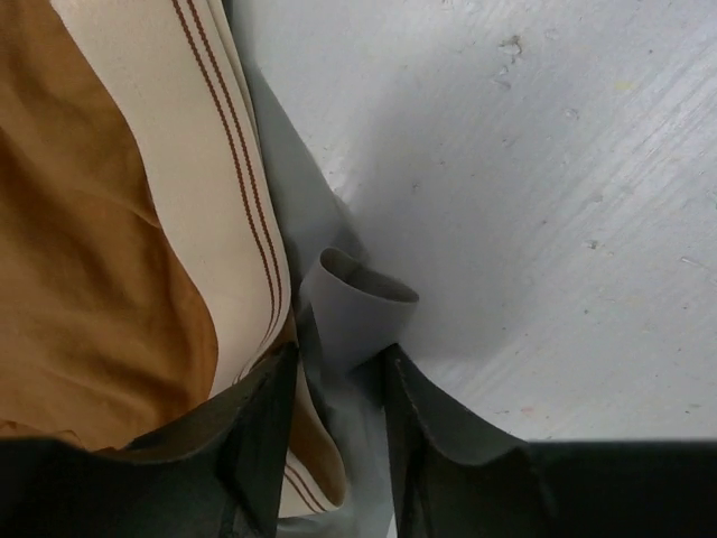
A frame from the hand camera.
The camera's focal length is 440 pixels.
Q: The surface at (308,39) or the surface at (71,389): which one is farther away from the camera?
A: the surface at (71,389)
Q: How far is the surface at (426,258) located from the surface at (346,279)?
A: 2.6 cm
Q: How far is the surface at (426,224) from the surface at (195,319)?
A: 8.7 cm
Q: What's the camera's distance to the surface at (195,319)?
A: 15.4 cm
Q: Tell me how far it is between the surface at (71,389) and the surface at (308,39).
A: 15.9 cm
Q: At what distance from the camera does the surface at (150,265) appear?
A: 14.8 cm
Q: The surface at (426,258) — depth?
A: 13.6 cm
